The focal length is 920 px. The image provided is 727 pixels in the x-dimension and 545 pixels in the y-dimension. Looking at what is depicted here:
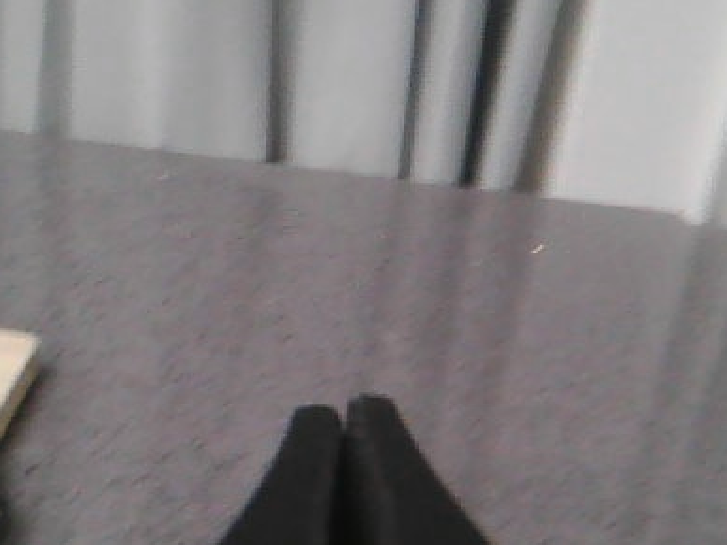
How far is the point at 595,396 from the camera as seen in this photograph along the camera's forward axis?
1.612ft

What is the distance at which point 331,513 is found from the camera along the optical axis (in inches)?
3.53

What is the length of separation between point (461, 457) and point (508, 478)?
0.89 inches

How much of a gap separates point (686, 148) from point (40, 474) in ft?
1.984

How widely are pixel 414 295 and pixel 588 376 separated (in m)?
0.116

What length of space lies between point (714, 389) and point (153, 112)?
457 millimetres

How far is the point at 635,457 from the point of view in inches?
17.52

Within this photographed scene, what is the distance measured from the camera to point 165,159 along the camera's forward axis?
71.5cm

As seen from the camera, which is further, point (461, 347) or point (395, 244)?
point (395, 244)

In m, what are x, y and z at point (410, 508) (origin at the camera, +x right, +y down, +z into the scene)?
(0.004, 0.022, 0.089)

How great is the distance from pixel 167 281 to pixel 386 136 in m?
0.286

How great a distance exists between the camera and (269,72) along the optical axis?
729 mm

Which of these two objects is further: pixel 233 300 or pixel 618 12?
pixel 618 12

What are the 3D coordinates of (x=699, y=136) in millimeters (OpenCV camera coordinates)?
(282, -114, 777)

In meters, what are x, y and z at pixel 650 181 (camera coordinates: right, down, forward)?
(0.246, -0.078, 0.793)

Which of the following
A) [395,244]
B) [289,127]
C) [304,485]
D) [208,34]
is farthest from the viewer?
[289,127]

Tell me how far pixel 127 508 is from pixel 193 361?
0.362 ft

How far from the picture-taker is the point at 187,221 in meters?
0.611

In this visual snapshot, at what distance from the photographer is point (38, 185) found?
0.622 metres

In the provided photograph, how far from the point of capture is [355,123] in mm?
752

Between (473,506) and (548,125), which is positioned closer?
(473,506)

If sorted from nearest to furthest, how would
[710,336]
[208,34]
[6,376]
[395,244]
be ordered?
[6,376] < [710,336] < [395,244] < [208,34]

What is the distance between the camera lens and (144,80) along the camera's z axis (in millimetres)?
721
